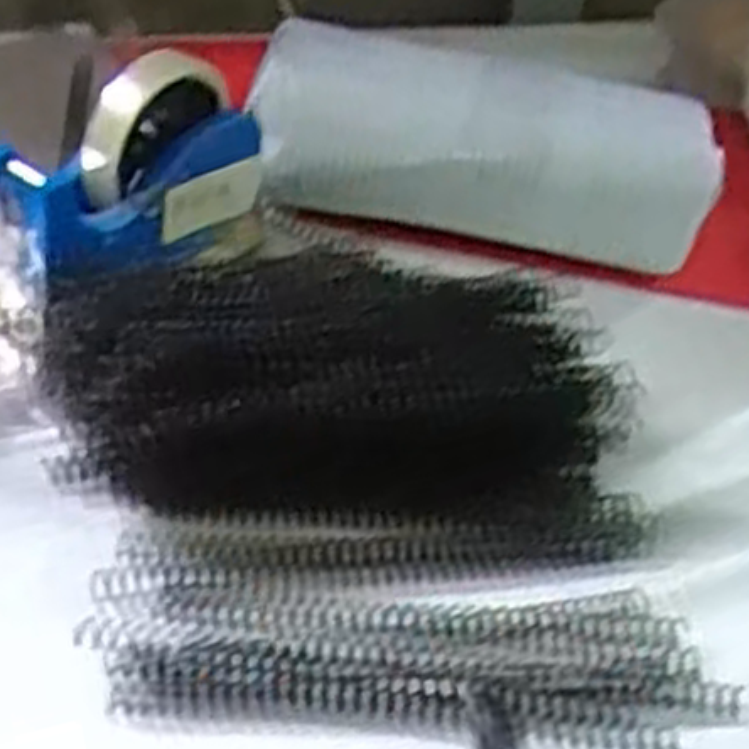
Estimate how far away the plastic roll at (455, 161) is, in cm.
73.4
